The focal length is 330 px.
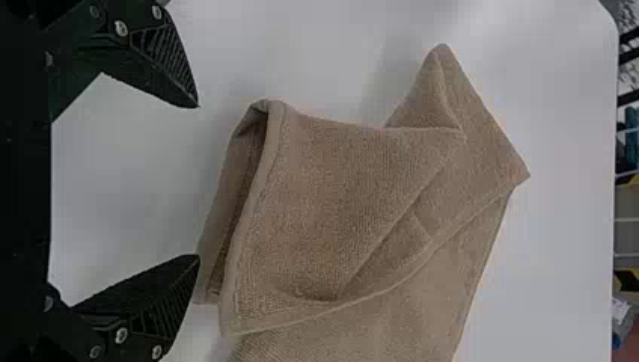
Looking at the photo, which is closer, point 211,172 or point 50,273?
point 50,273

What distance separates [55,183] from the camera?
0.193 meters

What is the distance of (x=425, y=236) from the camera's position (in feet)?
0.950

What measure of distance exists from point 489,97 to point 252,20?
0.293 m

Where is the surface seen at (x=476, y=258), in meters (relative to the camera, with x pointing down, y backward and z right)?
(0.077, -0.319, 0.149)

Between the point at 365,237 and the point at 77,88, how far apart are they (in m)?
0.219

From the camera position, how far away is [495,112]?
1.306ft

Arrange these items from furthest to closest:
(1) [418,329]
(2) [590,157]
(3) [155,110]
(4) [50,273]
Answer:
(2) [590,157]
(1) [418,329]
(3) [155,110]
(4) [50,273]

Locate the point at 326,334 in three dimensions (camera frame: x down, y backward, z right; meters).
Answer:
(0.112, -0.237, 0.001)

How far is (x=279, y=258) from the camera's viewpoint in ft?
0.771

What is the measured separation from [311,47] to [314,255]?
0.186 metres

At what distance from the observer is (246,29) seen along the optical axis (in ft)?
0.897

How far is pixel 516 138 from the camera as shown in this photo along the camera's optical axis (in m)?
0.405

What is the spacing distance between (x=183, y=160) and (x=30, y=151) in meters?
0.138

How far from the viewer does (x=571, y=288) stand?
0.387 m

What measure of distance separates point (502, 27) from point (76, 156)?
0.512m

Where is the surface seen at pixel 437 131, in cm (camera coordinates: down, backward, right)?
(-4.0, -27.1, 9.4)

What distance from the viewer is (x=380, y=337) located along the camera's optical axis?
10.08 inches

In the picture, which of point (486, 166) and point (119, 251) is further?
point (486, 166)

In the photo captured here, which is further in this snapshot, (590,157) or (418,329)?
(590,157)

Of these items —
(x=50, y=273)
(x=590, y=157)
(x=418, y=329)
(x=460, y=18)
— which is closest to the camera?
(x=50, y=273)

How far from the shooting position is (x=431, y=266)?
0.965 feet

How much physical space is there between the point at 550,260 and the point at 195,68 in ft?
1.405
